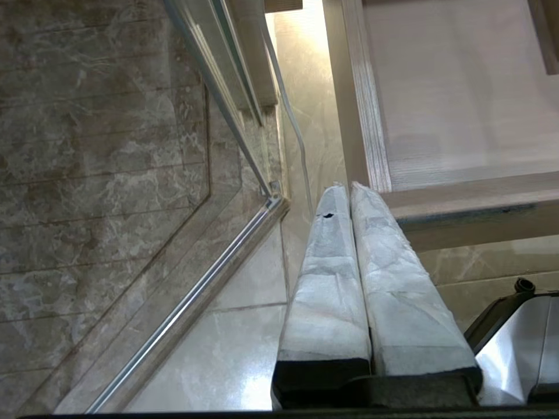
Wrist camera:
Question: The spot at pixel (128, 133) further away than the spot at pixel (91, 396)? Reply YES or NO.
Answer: YES

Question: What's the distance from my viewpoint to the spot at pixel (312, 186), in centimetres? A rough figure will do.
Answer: 68 cm

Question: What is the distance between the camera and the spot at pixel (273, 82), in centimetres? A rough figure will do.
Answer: 63 cm

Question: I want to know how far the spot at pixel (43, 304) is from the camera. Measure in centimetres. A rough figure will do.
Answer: 66 cm

